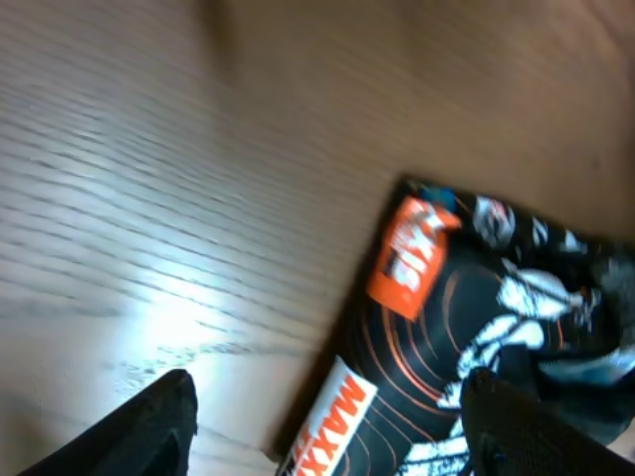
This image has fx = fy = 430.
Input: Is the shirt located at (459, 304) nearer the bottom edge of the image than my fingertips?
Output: No.
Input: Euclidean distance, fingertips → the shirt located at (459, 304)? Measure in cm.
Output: 10.1 centimeters.
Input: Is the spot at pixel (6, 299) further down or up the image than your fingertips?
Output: Up.
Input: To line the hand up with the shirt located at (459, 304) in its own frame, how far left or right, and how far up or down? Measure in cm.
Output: Right by 5.5 centimeters, down by 3.2 centimeters.
